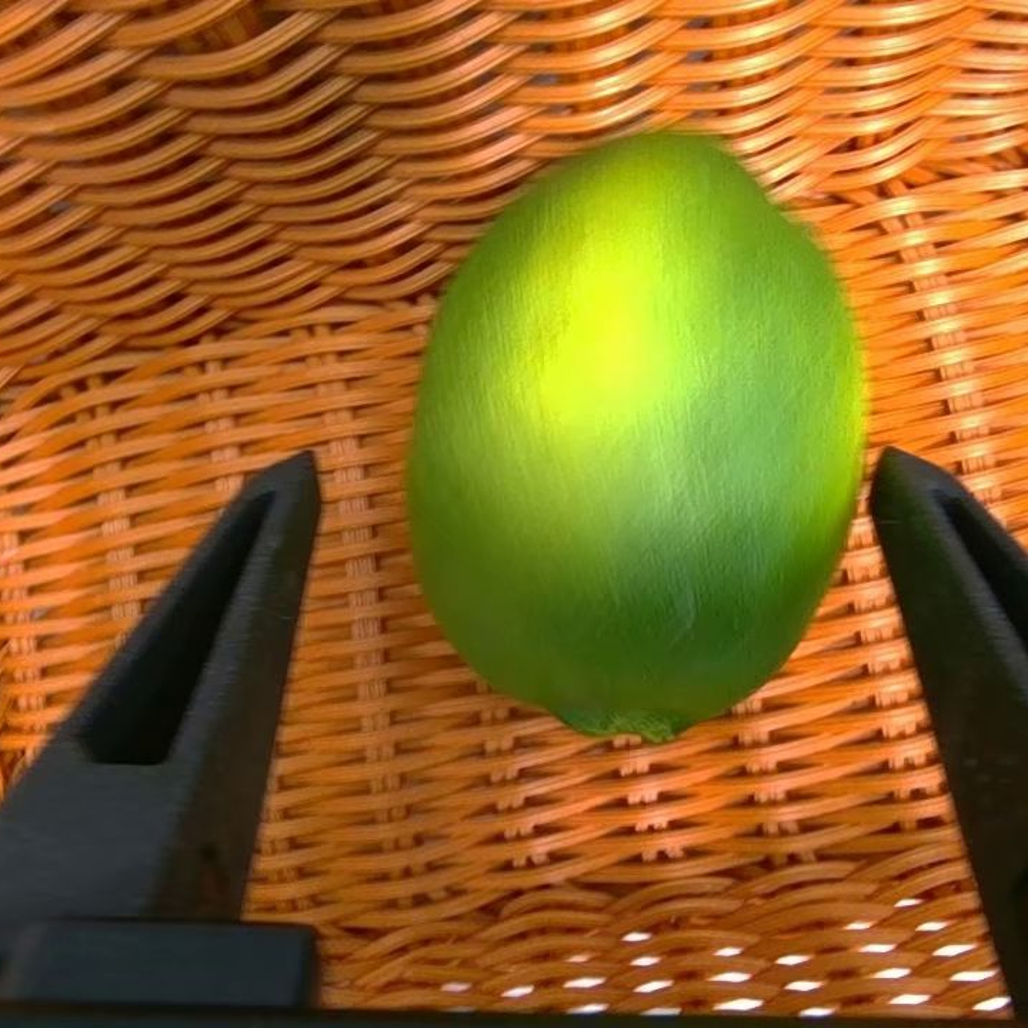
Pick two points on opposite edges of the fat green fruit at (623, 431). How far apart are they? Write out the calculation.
Real size ≈ 6.5 cm
Edge pixels: (417, 399), (861, 468)
Apparent size = √((861 − 417)² + (468 − 399)²) = 449 px
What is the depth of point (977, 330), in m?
0.174
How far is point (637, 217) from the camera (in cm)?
12.7
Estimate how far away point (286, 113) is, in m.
0.137
